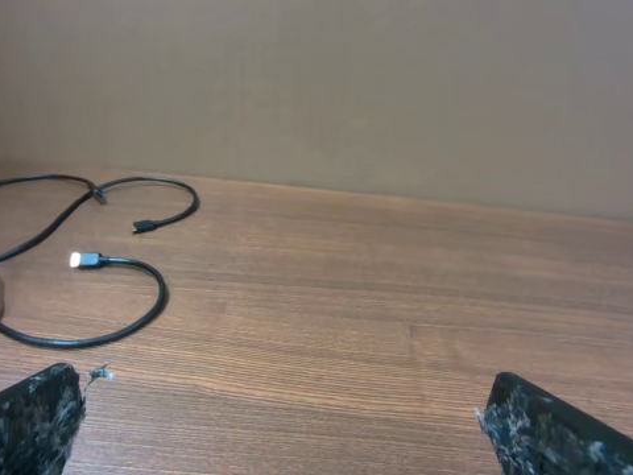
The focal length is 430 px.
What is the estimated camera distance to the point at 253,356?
329mm

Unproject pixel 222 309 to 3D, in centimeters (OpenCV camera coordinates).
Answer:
(-8.3, 6.3, 37.3)

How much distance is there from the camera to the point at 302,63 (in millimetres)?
550

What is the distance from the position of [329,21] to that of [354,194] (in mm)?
226

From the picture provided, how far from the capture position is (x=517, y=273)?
1.560 feet

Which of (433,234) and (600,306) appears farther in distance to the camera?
(433,234)

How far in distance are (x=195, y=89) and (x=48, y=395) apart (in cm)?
55.3

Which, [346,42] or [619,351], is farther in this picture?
[346,42]

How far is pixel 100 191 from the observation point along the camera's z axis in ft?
1.772

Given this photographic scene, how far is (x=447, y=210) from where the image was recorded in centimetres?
60.1

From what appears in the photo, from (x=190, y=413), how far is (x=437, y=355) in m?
0.198

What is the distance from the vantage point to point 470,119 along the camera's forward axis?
1.891 feet

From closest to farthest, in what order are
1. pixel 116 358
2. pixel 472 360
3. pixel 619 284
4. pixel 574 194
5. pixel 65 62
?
1. pixel 116 358
2. pixel 472 360
3. pixel 619 284
4. pixel 65 62
5. pixel 574 194

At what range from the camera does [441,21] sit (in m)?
0.520

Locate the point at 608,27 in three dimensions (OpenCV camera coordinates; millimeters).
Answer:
(341, -246, 518)

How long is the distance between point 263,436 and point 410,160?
442 mm

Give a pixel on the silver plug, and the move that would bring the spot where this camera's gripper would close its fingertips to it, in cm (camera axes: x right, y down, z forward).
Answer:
[85,261], offset (-21.8, -1.0, 30.5)

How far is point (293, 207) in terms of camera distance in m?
0.563
